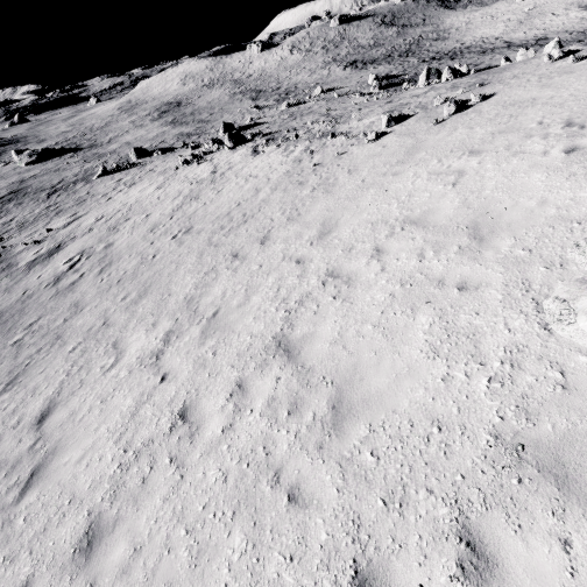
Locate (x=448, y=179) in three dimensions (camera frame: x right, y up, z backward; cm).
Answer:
(374, 272, -928)

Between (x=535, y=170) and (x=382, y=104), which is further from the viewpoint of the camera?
(x=382, y=104)

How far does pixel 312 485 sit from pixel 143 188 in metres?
26.1

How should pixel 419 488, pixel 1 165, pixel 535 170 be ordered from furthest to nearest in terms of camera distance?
pixel 1 165, pixel 535 170, pixel 419 488

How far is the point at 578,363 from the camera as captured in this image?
441 centimetres

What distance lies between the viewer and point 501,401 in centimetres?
449

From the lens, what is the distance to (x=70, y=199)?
106 feet

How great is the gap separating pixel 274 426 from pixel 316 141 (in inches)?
676

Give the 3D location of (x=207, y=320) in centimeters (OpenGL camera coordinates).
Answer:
(-205, -67, -879)

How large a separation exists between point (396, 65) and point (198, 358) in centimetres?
6604

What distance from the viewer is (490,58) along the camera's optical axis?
45.5 meters

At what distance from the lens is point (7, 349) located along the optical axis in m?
11.4

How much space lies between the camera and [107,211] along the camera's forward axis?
23.2m

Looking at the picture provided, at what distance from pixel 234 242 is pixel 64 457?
7.42 metres

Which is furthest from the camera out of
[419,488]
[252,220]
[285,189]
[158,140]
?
[158,140]

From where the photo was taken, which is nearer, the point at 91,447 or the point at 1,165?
the point at 91,447

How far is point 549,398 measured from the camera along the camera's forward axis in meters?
4.26

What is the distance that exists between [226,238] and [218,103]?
6805 centimetres

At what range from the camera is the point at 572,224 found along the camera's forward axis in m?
6.19

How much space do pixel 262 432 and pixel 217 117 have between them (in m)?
60.7

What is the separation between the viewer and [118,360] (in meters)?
8.89

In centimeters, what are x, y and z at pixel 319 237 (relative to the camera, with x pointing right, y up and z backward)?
(67, 146, -994)
